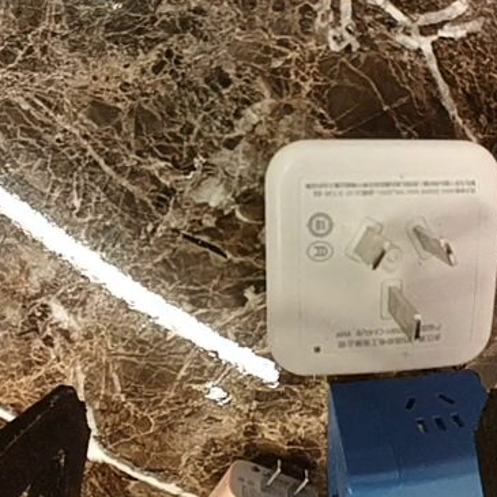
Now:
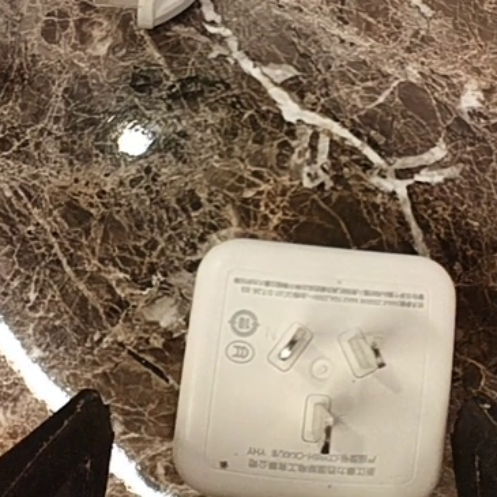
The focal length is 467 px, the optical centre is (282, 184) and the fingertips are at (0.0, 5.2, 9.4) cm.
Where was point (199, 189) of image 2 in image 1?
[226, 66]
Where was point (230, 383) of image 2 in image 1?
[315, 279]
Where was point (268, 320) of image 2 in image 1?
[342, 219]
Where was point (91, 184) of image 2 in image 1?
[112, 78]
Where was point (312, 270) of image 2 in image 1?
[375, 167]
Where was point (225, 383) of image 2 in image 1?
[310, 280]
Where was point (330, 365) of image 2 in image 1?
[399, 252]
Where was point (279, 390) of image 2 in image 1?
[358, 279]
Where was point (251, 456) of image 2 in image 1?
[339, 339]
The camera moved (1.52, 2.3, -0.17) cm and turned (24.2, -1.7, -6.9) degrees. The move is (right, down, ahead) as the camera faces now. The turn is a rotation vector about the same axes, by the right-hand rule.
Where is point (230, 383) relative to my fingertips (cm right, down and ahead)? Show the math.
In image 1: (315, 279)
Lens distortion: too large to triangulate
Estimated depth ≈ 8.7 cm
Right of the camera ≈ -1.0 cm
Down from the camera ≈ 3.9 cm
Offset = (right, down, depth) - fingertips = (-1.0, 3.9, 8.7) - (0.0, 5.2, 9.4) = (-1.0, -1.3, -0.7) cm
Is that point where the fingertips would close? maybe
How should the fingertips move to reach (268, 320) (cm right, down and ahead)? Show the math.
In image 1: (342, 219)
Lens distortion: small
With the camera's turn undone = (342, 219) rotated by (-24.2, 1.7, 6.9) degrees = (347, 447)
Disparity in y = 447 - 320 = 127 px
Pixels from centre = 447 - 184 = 263 px
Depth = (focal length · move down - pixels from centre · move ahead) / disparity = (467 · 2.3 - 263 · (-0.17)) / 127 = (1074.1 - (-44.71)) / 127 = 1118.81 / 127 = 8.8 cm
Right of the camera = (x - centre x) · depth / focal length = (268 - 282) · 8.8 / 467 = -0.3 cm
Down from the camera = (y - centre y) · depth / focal length = (320 - 184) · 8.8 / 467 = 2.6 cm
Offset = (right, down, depth) - fingertips = (-0.3, 2.6, 8.8) - (0.0, 5.2, 9.4) = (-0.3, -2.6, -0.6) cm
Is that point where the fingertips would close? no
